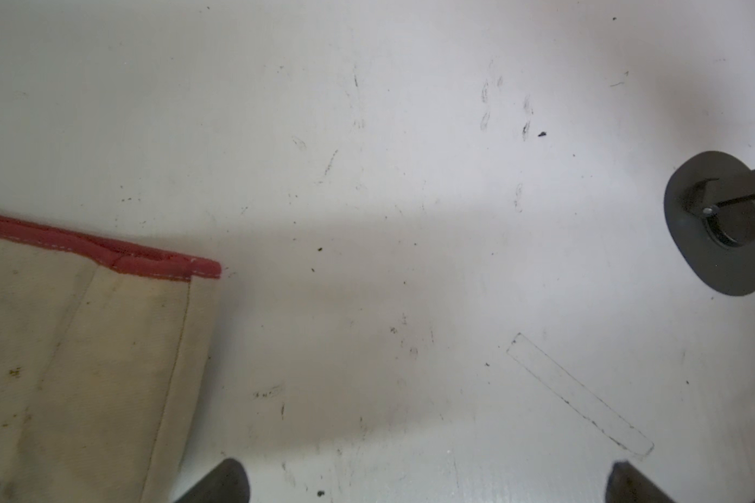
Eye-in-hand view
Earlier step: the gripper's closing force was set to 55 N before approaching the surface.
- Determine the left-right offset of the point located at (x=49, y=357) from the fingertips. Use a full sentence.
- The TCP must translate sideways to align with the point located at (x=49, y=357), by 13.8cm to the left.
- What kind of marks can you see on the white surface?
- Dark scuffs, specks and scratches
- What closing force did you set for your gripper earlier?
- I set the closing force to 55 N.
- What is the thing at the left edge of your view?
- It is a piece of stitched beige fabric with red trim along its top edge, though I can't tell exactly what item it belongs to.
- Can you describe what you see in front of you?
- I'm looking at a scuffed white surface with a stitched beige cloth item with red trim on the left. A dark grey object with a flat, rounded base is partly in view on the right. The dark tips of my gripper show at the bottom edge.
